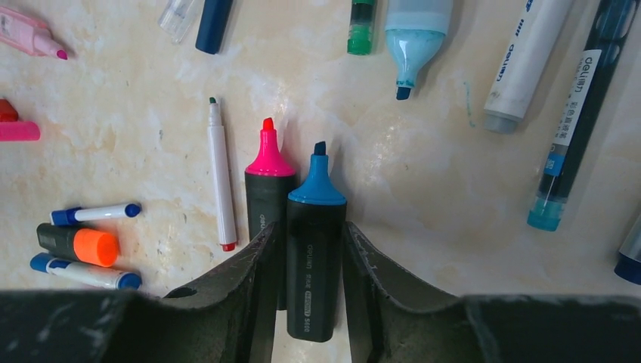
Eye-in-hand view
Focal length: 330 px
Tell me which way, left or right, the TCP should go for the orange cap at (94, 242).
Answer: Left.
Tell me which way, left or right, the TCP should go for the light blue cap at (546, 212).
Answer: Right.
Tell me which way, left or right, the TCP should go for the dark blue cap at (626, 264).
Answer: Right.
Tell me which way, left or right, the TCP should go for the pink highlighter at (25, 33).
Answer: Left.
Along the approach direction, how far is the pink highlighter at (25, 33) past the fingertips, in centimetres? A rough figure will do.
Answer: 16cm.
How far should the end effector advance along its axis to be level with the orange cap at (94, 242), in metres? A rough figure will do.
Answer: 0.04m.
